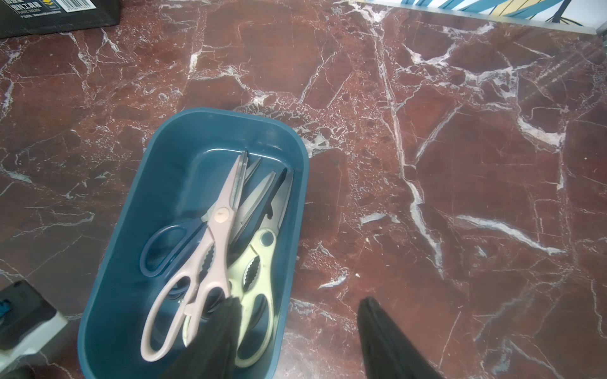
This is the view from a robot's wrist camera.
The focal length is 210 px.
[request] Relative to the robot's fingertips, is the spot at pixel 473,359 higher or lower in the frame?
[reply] lower
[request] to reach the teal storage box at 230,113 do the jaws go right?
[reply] no
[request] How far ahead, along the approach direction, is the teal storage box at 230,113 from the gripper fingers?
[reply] ~17.6 cm
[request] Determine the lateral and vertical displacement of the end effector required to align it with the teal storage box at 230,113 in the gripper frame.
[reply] left 7.6 cm; up 5.1 cm
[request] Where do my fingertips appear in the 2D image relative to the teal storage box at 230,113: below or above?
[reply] below
